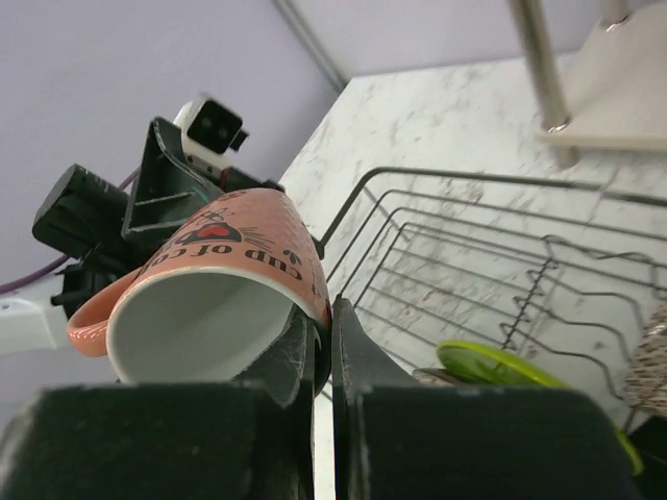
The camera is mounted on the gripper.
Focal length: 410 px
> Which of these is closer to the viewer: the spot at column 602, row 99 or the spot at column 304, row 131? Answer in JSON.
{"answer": "spot at column 602, row 99"}
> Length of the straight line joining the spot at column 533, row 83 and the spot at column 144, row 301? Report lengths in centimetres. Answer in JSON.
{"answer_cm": 42.6}
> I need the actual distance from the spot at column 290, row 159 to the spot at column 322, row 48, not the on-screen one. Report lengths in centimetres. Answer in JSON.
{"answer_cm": 25.2}
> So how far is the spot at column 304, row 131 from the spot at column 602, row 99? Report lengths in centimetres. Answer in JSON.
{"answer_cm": 62.9}
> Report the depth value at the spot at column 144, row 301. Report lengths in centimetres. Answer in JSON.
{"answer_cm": 13.1}
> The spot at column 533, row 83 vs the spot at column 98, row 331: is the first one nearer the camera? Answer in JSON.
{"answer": false}
